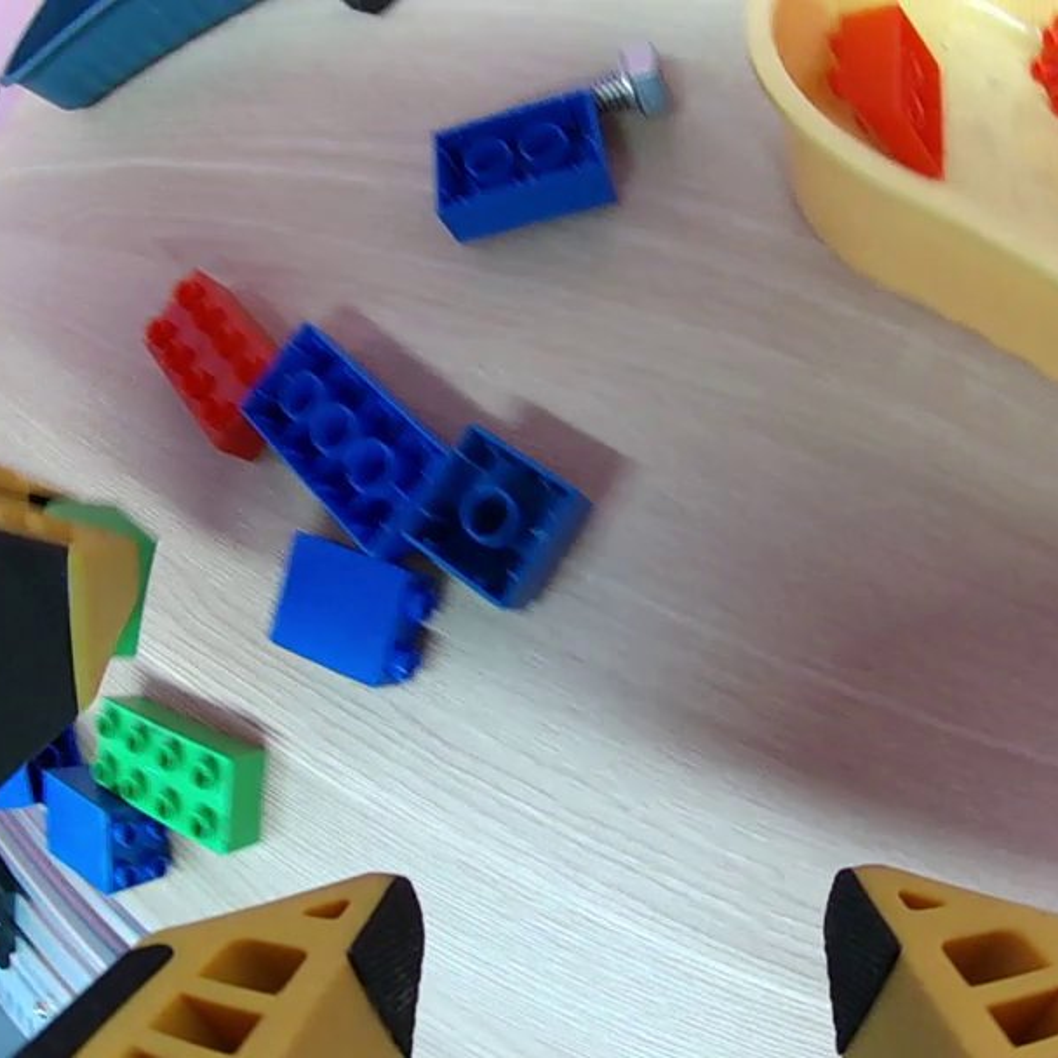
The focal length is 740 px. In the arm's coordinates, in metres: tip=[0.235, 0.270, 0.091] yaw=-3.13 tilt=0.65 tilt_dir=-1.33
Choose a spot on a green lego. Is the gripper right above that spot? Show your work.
Green lego: pixel (138, 535)
Spot straight below the gripper: (682, 799)
Offset right in the picture ≈ -0.117 m
Offset up in the picture ≈ 0.060 m
Picture right, in the arm's axes = (cos(yaw), sin(yaw)) = (cos(-3.13), sin(-3.13)) = (-1.000, -0.012)
Picture up, in the arm's axes = (-sin(yaw), cos(yaw)) = (0.012, -1.000)
Move = offset right · picture right + offset up · picture up = -0.117 · (-1.000, -0.012) + 0.060 · (0.012, -1.000) = (0.118, -0.059) m
New position = tip + move = (0.235, 0.270) + (0.118, -0.059) = (0.353, 0.211) m
Length of the move = √(0.118² + (-0.059)²) = 0.132 m
Lined up (within 0.02 m)? 0.132 ≥ 0.02, so no
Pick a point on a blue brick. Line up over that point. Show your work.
Blue brick: pixel (529, 162)
Spot straight below the gripper: (682, 799)
Offset right in the picture ≈ -0.033 m
Offset up in the picture ≈ 0.164 m
Picture right, in the arm's axes = (cos(yaw), sin(yaw)) = (cos(-3.13), sin(-3.13)) = (-1.000, -0.012)
Picture up, in the arm's axes = (-sin(yaw), cos(yaw)) = (0.012, -1.000)
Move = offset right · picture right + offset up · picture up = -0.033 · (-1.000, -0.012) + 0.164 · (0.012, -1.000) = (0.035, -0.164) m
New position = tip + move = (0.235, 0.270) + (0.035, -0.164) = (0.270, 0.106) m
Length of the move = √(0.035² + (-0.164)²) = 0.168 m
Lined up before the move (within 0.02 m)? 0.168 ≥ 0.02, so no
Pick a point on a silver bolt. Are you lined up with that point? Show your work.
Silver bolt: pixel (636, 86)
Spot straight below the gripper: (682, 799)
Offset right in the picture ≈ -0.004 m
Offset up in the picture ≈ 0.191 m
Picture right, in the arm's axes = (cos(yaw), sin(yaw)) = (cos(-3.13), sin(-3.13)) = (-1.000, -0.012)
Picture up, in the arm's axes = (-sin(yaw), cos(yaw)) = (0.012, -1.000)
Move = offset right · picture right + offset up · picture up = -0.004 · (-1.000, -0.012) + 0.191 · (0.012, -1.000) = (0.006, -0.191) m
New position = tip + move = (0.235, 0.270) + (0.006, -0.191) = (0.241, 0.079) m
Length of the move = √(0.006² + (-0.191)²) = 0.191 m
Lined up (within 0.02 m)? 0.191 ≥ 0.02, so no
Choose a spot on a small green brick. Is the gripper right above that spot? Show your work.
Small green brick: pixel (187, 773)
Spot straight below the gripper: (682, 799)
Offset right in the picture ≈ -0.140 m
Offset up in the picture ≈ -0.001 m
Picture right, in the arm's axes = (cos(yaw), sin(yaw)) = (cos(-3.13), sin(-3.13)) = (-1.000, -0.012)
Picture up, in the arm's axes = (-sin(yaw), cos(yaw)) = (0.012, -1.000)
Move = offset right · picture right + offset up · picture up = -0.140 · (-1.000, -0.012) + (-0.001) · (0.012, -1.000) = (0.140, 0.003) m
New position = tip + move = (0.235, 0.270) + (0.140, 0.003) = (0.375, 0.273) m
Length of the move = √(0.140² + 0.003²) = 0.140 m
Lined up (within 0.02 m)? 0.140 ≥ 0.02, so no
